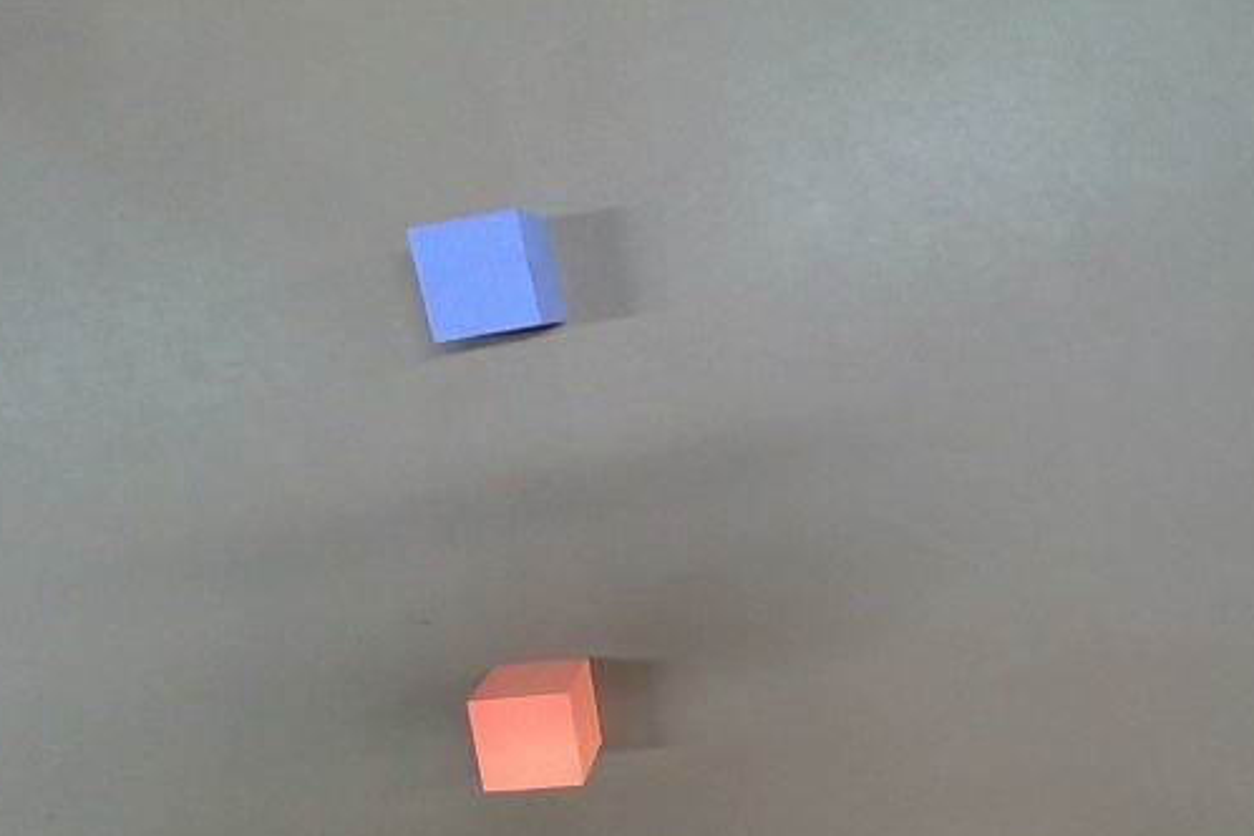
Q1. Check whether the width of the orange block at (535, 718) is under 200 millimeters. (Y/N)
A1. Y.

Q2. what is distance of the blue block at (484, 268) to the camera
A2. About 508 millimeters.

